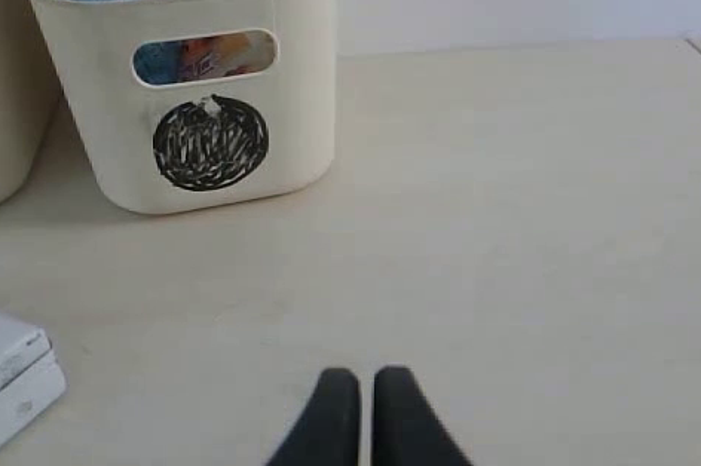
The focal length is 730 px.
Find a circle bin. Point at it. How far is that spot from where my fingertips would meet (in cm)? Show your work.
Where the fingertips would meet: at (373, 416), depth ≈ 12.0 cm
Circle bin: at (284, 104), depth ≈ 43.8 cm
Forward = object depth - fingertip depth = 43.8 - 12.0 = 31.8 cm
Right of the fingertips ≈ -5.5 cm
Down from the fingertips ≈ -10.3 cm
Straight-line distance = √(forward² + right² + down²) = √(31.8² + (-5.5)² + (-10.3)²) = 33.9 cm
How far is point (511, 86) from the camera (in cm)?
61.0
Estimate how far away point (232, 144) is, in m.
0.443
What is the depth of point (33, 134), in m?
0.509
